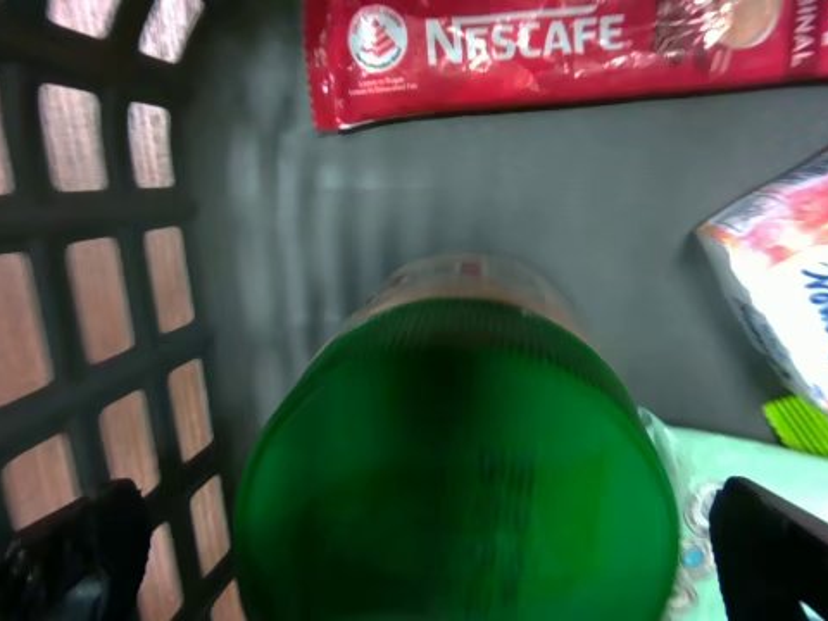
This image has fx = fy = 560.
How far is the fingertip position from the packet near x=409, y=59?
=> 10.3 cm
